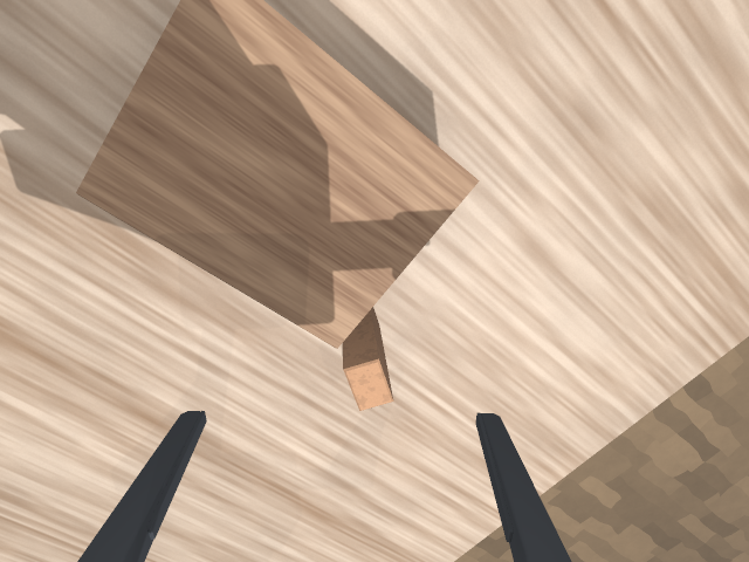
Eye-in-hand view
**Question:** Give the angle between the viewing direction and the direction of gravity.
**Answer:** 25°

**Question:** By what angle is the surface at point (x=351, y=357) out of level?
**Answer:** 90°

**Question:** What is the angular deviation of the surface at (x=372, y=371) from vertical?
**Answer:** 90°

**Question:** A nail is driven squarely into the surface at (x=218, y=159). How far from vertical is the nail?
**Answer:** 0°

